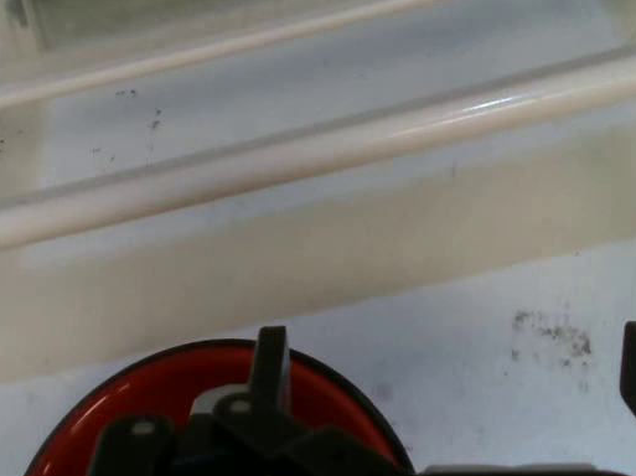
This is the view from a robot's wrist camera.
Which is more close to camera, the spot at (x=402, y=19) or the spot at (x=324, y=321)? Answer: the spot at (x=324, y=321)
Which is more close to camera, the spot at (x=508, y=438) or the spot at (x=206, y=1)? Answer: the spot at (x=508, y=438)
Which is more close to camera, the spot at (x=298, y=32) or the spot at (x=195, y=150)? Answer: the spot at (x=298, y=32)
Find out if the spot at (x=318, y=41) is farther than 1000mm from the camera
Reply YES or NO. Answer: NO
